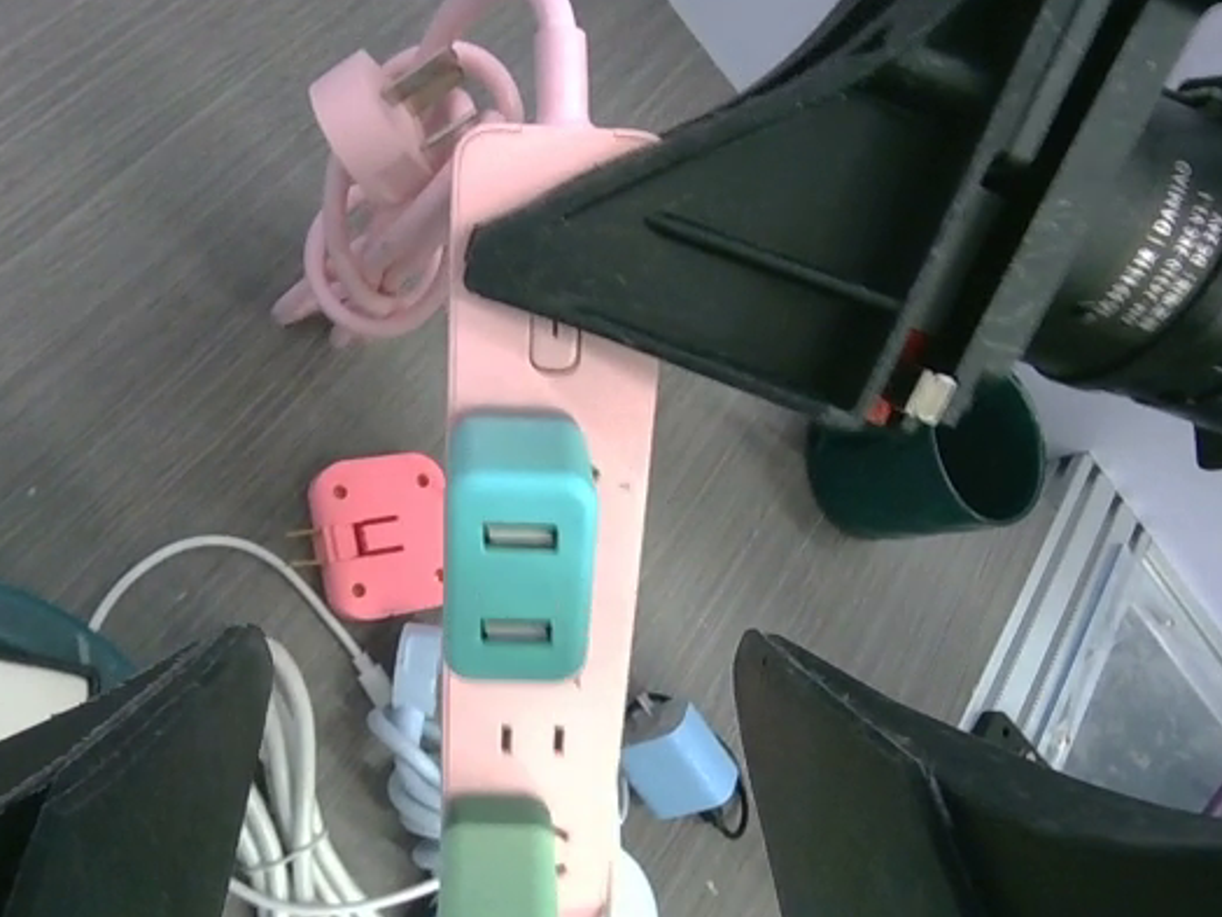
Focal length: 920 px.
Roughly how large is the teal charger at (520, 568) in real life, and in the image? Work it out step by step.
True size ≈ 5.2 cm
Endpoints: (518, 680), (524, 414)
Size in the image = √((524 − 518)² + (680 − 414)²) = 266 px
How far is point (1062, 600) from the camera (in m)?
0.60
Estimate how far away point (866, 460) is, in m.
0.47
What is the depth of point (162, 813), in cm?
10.1
